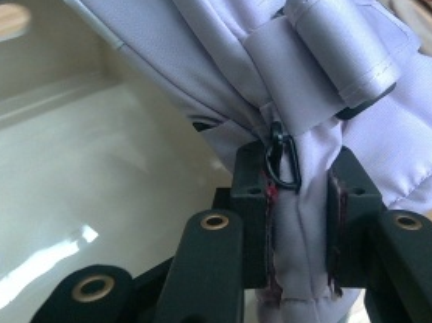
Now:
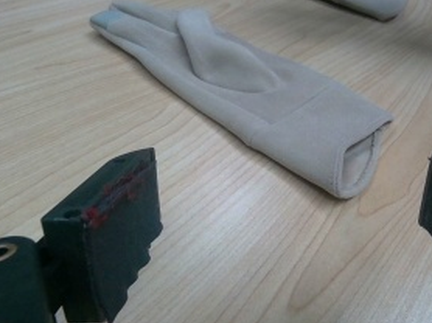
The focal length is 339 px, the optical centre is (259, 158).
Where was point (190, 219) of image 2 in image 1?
hidden
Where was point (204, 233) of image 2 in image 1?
hidden
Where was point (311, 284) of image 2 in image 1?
hidden
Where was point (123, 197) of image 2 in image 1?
on the gripper
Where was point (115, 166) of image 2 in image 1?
on the gripper
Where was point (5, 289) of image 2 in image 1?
on the gripper
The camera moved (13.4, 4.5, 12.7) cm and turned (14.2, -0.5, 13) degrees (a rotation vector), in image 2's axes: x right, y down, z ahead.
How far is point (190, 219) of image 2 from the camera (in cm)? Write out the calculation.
Same point in image 1: hidden, so can't triangulate
Depth ≈ 15.3 cm
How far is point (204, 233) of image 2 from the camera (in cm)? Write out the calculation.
Same point in image 1: hidden, so can't triangulate
Depth ≈ 14.9 cm
